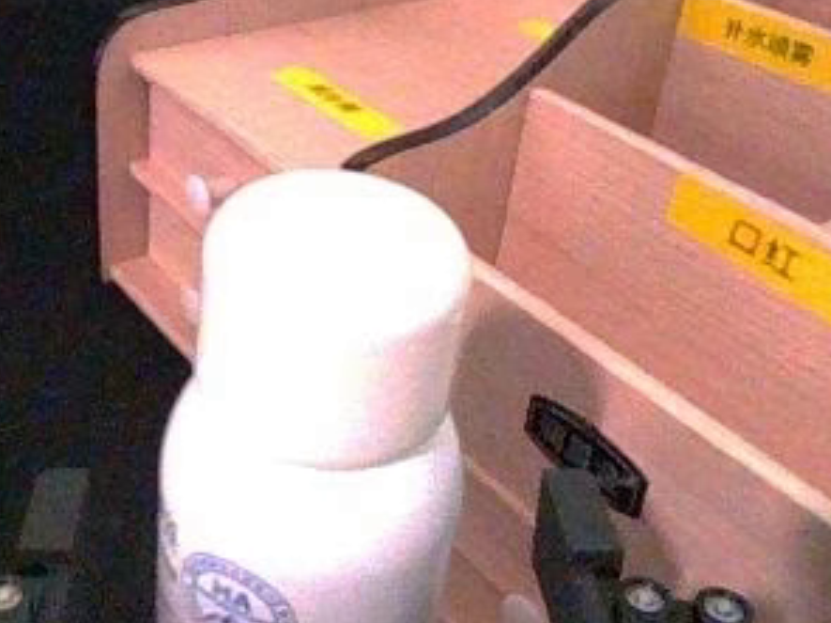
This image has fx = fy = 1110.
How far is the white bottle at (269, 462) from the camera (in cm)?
15.3
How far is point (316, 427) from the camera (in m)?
0.137
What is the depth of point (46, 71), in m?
0.536
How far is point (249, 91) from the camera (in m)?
0.329
